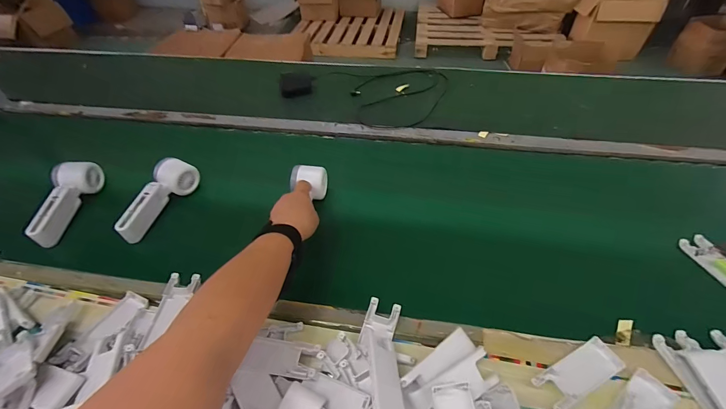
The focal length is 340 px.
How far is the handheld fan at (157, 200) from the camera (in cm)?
59.7
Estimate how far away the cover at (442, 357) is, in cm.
37.8
